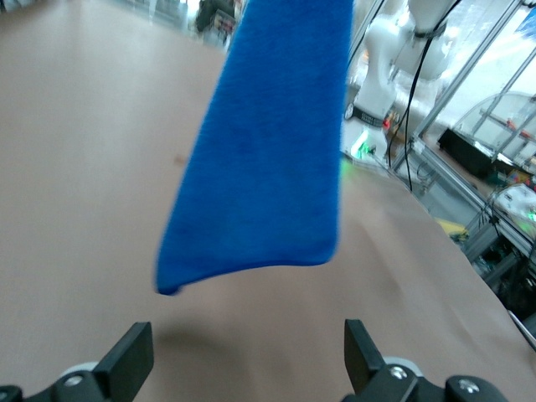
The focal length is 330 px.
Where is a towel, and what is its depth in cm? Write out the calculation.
Position in the image: (257, 201)
Endpoints: (196, 143), (339, 152)
Size in pixels = sqrt((339 - 196)**2 + (152 - 143)**2) = 143 px
Real size ~ 10.5 cm
Distance from the camera = focal length * real size / size in pixels = 330 * 10.5 / 143 = 24.2 cm
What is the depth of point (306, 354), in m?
0.40
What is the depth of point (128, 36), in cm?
109.9
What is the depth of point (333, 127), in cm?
23.4
